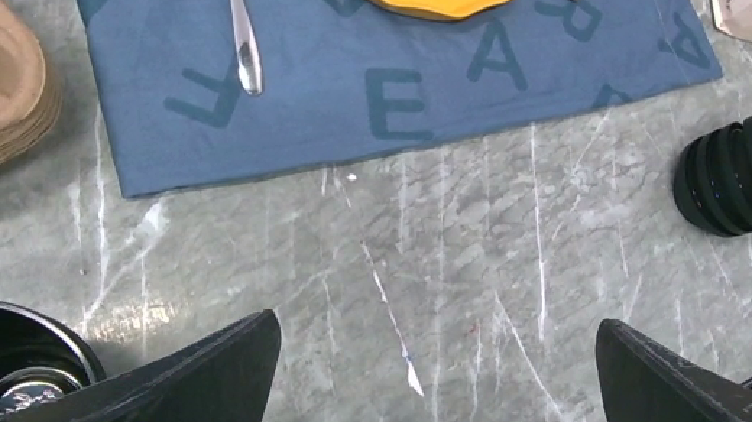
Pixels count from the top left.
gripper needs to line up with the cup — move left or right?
left
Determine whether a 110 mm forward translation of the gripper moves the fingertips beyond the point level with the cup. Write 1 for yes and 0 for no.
1
